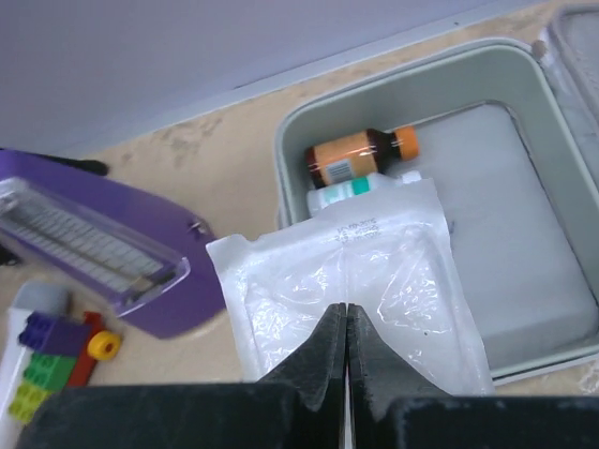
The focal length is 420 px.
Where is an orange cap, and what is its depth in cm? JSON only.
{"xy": [405, 134], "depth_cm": 37.0}
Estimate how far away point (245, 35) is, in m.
0.43
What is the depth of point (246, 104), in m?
0.47
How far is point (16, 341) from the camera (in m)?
0.40
